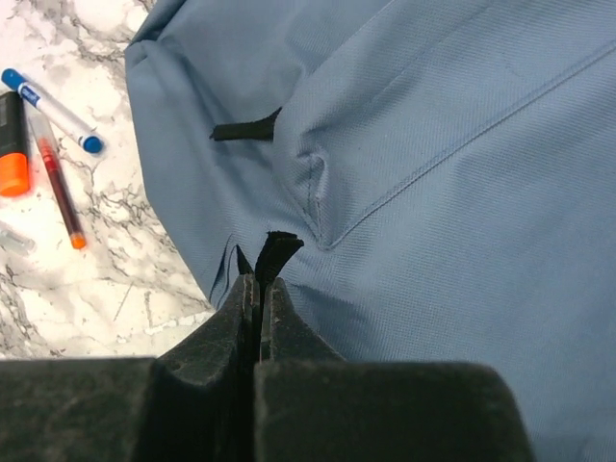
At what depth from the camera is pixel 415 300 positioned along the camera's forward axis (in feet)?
0.554

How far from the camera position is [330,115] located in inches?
7.32

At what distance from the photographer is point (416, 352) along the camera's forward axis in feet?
0.555

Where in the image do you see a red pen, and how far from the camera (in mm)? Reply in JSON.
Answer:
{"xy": [60, 178], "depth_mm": 340}

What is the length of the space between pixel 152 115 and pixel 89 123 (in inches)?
6.45

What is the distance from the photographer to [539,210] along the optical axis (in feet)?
0.543

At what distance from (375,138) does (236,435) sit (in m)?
0.146

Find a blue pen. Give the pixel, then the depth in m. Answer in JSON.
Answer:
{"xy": [51, 110], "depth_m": 0.352}

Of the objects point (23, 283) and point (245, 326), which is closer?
point (245, 326)

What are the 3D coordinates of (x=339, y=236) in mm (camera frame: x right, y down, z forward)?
(13, 2, 186)

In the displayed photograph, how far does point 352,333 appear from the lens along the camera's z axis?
180 mm

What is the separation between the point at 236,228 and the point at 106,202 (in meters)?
0.187

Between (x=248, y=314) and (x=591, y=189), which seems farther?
(x=591, y=189)

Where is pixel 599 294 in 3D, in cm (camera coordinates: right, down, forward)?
(10.9, 2.4, 16.3)

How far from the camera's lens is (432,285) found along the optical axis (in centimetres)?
16.7

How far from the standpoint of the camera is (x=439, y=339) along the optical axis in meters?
0.166

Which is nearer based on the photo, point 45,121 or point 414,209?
point 414,209

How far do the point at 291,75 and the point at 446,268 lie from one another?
4.59 inches

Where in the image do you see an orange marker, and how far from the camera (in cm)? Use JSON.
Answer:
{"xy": [12, 145], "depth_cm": 34.9}

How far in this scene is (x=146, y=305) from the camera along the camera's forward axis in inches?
11.83
